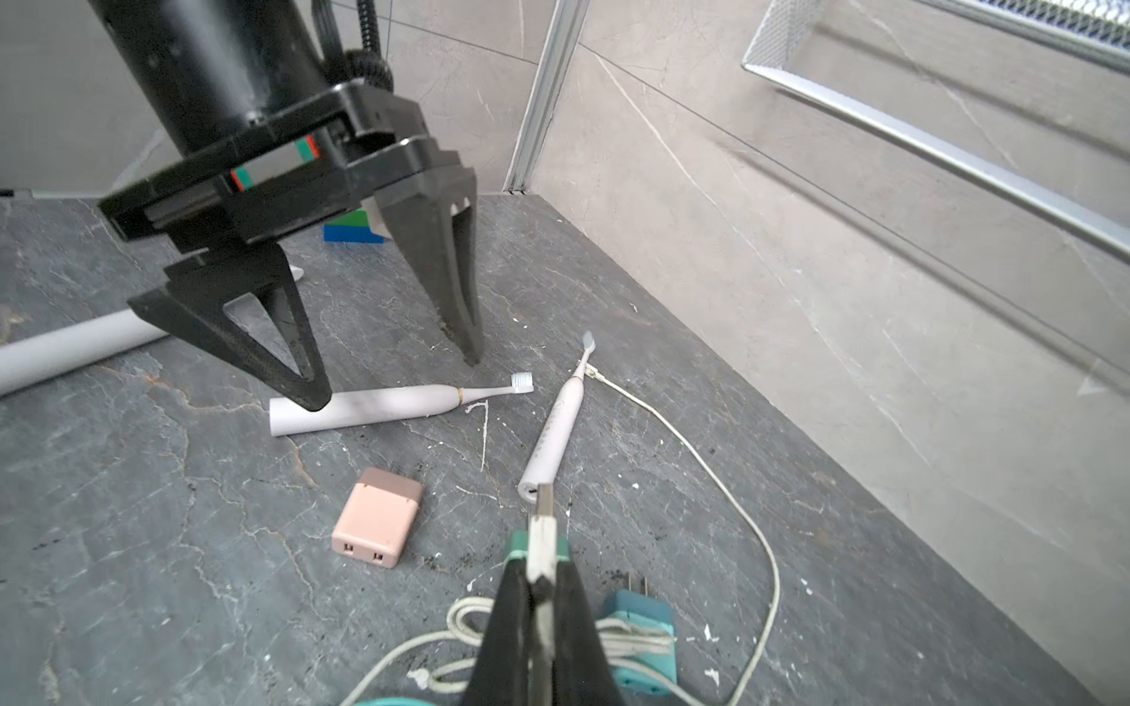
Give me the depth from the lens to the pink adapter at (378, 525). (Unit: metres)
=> The distance from the camera to the pink adapter at (378, 525) is 0.236 m.
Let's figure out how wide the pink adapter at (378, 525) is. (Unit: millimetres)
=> In reality, the pink adapter at (378, 525) is 41 mm wide.
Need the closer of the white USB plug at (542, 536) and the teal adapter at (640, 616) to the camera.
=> Of the teal adapter at (640, 616) and the white USB plug at (542, 536), the one nearer the lens is the white USB plug.
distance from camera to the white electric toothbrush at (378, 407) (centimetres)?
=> The camera is separated from the white electric toothbrush at (378, 407) by 29.4 cm.
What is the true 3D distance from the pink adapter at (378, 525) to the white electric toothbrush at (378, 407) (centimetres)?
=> The segment joining the pink adapter at (378, 525) and the white electric toothbrush at (378, 407) has a length of 8.5 cm.
